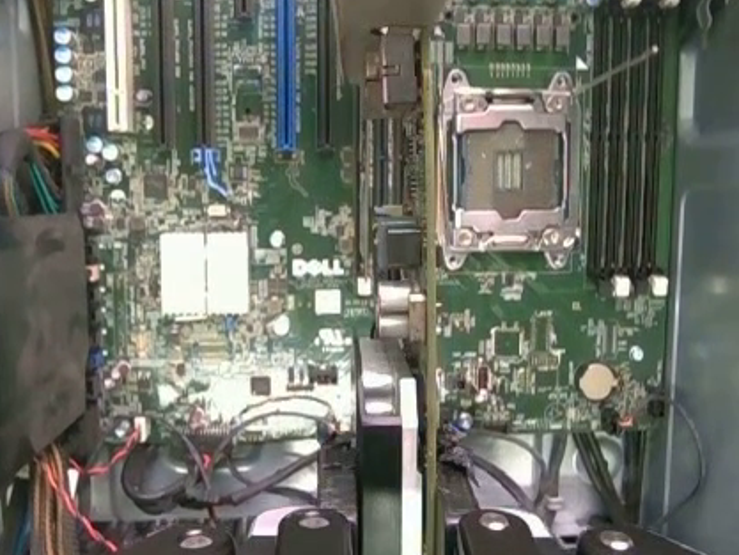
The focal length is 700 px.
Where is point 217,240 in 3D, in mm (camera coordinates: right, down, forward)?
(-78, -19, 355)

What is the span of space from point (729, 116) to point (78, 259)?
1.030 feet

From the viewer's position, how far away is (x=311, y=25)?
347 mm

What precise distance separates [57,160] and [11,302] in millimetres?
96

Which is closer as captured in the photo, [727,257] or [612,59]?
[727,257]

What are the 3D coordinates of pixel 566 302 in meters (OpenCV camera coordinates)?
(0.106, 0.013, 0.379)

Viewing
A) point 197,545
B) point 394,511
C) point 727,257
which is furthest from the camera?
point 727,257

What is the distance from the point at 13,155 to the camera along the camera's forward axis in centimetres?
28.2

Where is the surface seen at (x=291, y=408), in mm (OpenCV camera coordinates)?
(-42, 70, 374)

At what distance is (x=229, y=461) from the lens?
1.221 ft

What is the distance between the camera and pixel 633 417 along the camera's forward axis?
0.379m

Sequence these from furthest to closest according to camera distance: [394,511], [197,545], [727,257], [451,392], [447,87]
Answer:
[451,392]
[447,87]
[727,257]
[394,511]
[197,545]

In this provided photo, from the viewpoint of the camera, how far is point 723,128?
13.13 inches

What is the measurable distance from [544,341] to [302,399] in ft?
0.442

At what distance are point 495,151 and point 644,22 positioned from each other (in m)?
0.102

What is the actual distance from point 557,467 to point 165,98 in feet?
0.968

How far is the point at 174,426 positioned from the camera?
369mm

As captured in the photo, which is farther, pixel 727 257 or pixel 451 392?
pixel 451 392

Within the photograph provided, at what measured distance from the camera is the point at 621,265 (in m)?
0.375

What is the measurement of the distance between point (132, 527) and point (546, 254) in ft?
0.811

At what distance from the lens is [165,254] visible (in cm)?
35.4

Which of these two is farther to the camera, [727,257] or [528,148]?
[528,148]

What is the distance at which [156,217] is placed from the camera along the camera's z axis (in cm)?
35.4
